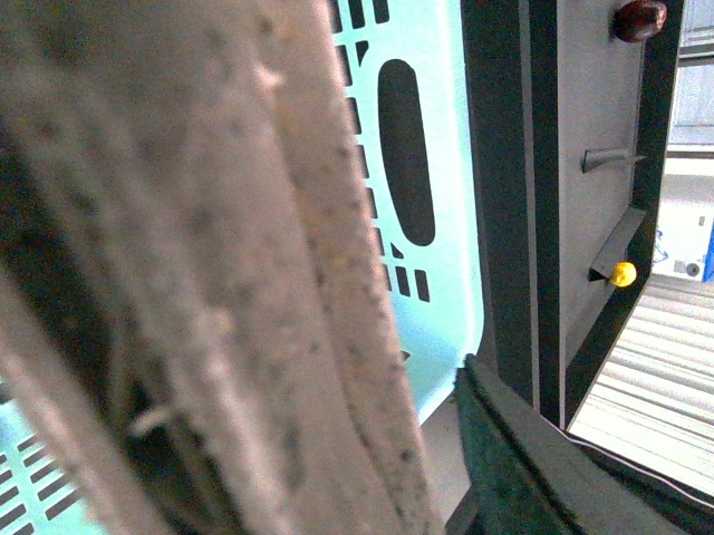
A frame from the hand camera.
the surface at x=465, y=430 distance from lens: 4 inches
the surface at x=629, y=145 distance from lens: 47 inches
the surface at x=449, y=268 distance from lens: 11 inches
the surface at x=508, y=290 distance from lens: 28 inches
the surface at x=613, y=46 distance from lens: 37 inches
